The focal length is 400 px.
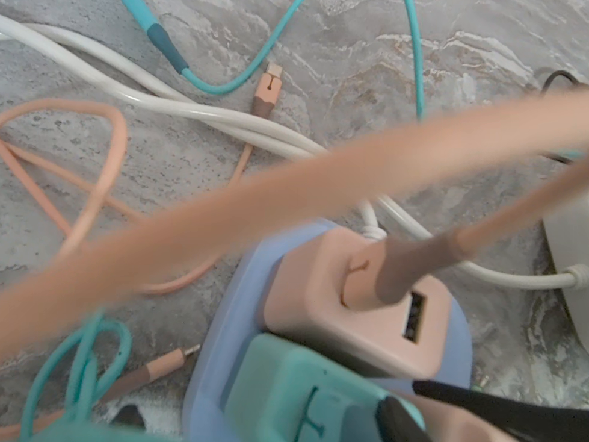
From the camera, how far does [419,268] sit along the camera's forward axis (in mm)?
82

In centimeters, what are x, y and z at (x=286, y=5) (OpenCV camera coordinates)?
(-0.5, -11.0, 21.3)

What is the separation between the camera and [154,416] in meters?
0.153

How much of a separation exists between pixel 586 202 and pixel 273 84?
0.165m

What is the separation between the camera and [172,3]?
0.190 m

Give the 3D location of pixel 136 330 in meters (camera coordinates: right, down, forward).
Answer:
(-0.062, 0.040, 0.156)

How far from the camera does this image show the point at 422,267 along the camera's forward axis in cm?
8.0

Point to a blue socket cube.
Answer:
[234,283]

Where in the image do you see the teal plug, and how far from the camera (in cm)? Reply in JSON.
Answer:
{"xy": [292, 384], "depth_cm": 9.6}

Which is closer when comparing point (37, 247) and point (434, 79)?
point (37, 247)

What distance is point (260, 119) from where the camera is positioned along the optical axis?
18.6cm

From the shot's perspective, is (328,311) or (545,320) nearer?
(328,311)

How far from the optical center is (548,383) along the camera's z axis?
0.723 ft

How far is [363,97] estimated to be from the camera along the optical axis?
8.57 inches

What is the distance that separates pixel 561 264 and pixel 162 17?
23.8 cm

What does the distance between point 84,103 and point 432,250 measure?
0.153m

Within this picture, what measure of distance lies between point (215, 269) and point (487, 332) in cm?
13.8

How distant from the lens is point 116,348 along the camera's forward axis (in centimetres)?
15.2

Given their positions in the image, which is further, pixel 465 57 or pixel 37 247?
pixel 465 57
